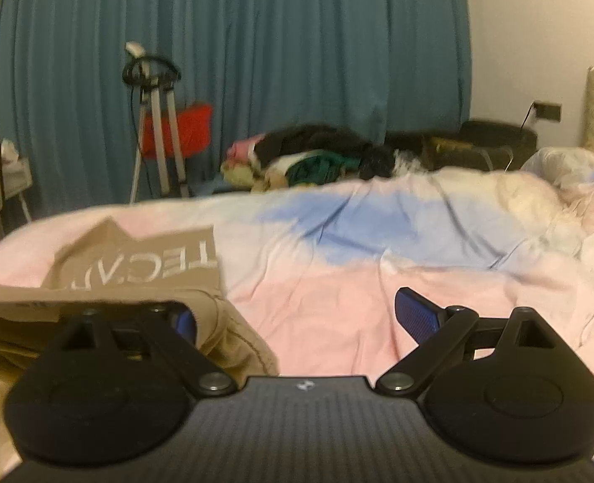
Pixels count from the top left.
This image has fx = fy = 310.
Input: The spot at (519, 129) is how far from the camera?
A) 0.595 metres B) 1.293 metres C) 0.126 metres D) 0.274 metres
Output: B)
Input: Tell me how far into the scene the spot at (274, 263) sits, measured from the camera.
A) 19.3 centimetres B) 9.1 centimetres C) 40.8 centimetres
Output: C)
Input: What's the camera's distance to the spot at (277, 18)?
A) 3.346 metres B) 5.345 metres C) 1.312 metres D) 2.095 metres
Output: C)
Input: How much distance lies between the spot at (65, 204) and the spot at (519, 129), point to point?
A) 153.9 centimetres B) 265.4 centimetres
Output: B)
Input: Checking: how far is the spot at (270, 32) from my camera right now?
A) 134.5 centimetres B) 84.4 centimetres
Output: A)
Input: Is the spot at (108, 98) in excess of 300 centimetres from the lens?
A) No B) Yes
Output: A)
